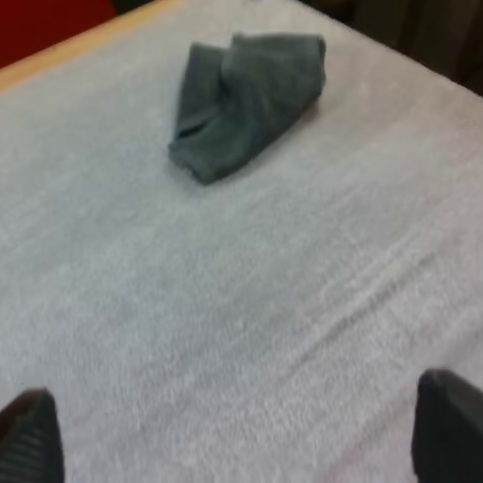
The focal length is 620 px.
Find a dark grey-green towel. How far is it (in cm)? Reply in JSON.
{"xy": [247, 90], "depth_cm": 53.7}
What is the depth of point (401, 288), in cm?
47.8
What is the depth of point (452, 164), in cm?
54.7
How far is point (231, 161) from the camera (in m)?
0.541
